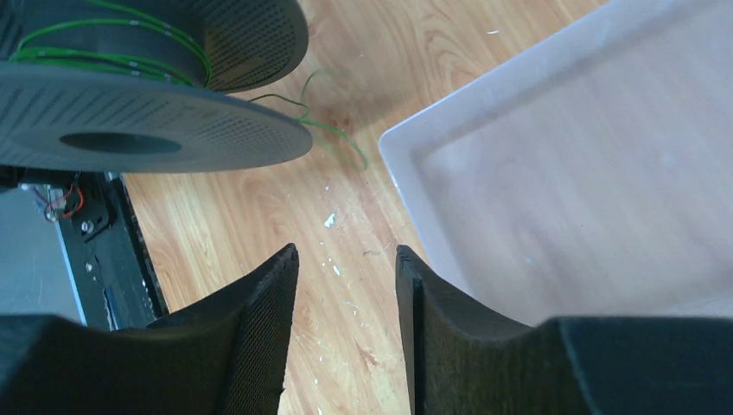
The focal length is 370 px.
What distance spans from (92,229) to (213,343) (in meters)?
0.485

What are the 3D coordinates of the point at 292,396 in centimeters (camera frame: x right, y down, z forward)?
(-6.4, 17.3, 33.4)

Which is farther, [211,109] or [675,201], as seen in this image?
[675,201]

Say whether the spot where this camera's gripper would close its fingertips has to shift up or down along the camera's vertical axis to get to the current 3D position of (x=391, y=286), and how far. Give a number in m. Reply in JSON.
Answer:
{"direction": "down", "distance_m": 0.045}

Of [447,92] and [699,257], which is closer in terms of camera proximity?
[699,257]

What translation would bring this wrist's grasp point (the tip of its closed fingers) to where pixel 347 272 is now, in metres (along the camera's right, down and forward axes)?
(-0.007, 0.037, 0.163)

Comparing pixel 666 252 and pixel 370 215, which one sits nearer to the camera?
pixel 666 252

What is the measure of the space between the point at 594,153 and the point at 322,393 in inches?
11.11

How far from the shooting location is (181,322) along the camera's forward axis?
7.4 cm

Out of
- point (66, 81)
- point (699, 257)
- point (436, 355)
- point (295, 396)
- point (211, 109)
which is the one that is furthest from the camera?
point (295, 396)

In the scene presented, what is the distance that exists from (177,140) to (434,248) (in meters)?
0.186

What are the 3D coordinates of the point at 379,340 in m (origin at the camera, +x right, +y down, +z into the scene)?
(0.013, 0.109, 0.300)

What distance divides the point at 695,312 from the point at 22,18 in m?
0.374

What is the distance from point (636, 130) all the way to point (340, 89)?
0.216m

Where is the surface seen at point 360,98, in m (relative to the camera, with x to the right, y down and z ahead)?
(-0.002, -0.089, 0.309)

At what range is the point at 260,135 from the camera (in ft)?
0.586

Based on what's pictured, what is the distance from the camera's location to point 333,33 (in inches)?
12.64

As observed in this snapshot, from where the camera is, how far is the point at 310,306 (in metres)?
0.327

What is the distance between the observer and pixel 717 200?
0.697 ft

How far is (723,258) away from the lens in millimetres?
211

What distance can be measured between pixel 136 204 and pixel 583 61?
18.03 inches

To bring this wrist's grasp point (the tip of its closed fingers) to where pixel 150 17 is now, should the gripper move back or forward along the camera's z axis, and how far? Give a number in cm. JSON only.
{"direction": "forward", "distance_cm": 2.2}

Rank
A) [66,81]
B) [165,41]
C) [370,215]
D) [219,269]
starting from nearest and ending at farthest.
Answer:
1. [66,81]
2. [165,41]
3. [370,215]
4. [219,269]

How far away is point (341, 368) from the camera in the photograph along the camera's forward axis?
12.36 inches

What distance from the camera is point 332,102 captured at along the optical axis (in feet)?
1.053

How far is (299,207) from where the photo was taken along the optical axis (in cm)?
33.3

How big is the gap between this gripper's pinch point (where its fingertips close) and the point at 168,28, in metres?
0.140
